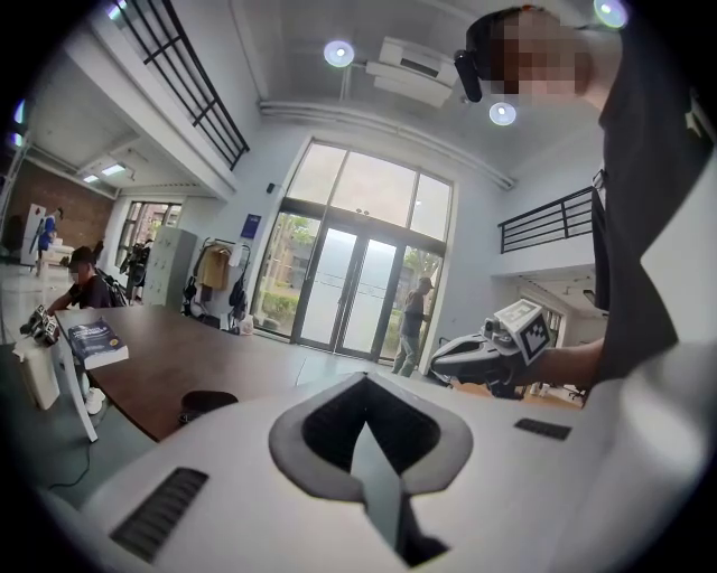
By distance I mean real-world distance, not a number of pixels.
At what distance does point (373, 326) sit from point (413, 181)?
2999 millimetres

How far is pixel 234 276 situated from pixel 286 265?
925 mm

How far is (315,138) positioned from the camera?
9.574 ft

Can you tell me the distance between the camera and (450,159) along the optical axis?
289.4cm

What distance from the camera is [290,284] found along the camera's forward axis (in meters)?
2.948

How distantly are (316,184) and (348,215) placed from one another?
38.03 inches

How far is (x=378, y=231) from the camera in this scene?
2.996 m

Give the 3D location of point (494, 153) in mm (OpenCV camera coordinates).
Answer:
(2992, -3022, 2632)

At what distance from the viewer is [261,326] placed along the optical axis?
2904 millimetres

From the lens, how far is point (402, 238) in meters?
2.999

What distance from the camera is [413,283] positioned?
2989 mm

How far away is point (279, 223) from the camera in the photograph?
2962mm

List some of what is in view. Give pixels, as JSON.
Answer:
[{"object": "glass doors", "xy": [373, 296]}]

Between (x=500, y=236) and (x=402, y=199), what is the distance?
2.177m

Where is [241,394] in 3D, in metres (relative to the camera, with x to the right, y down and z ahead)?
(-0.414, 0.370, 0.456)
